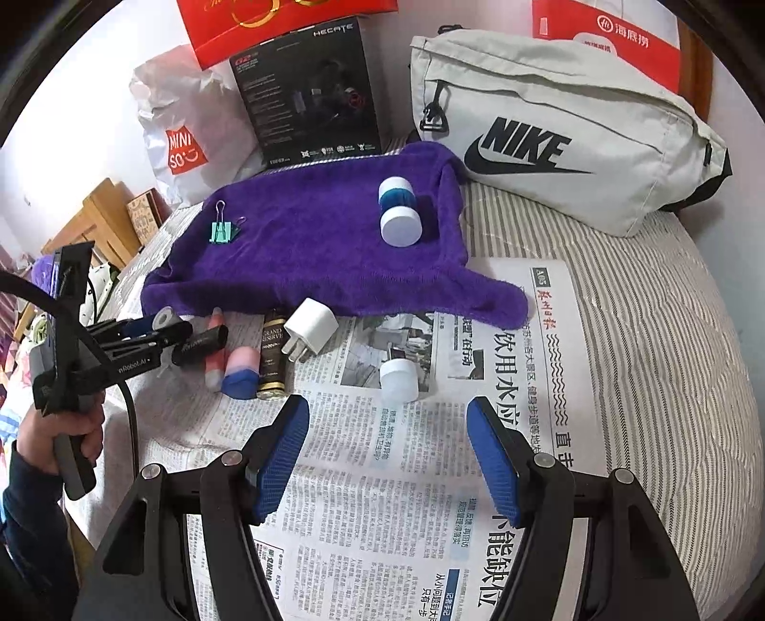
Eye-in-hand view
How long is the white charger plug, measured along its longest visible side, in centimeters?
4.5
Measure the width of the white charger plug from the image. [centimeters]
3.2
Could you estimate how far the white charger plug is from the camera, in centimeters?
20.0
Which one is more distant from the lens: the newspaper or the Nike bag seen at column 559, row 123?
Nike bag
